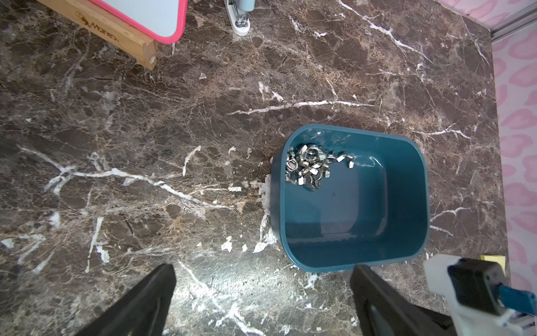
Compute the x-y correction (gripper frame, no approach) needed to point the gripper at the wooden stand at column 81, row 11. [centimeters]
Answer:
16.3 centimeters left and 13.0 centimeters up.
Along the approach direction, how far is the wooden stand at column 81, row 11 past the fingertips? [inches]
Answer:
5.9 inches.
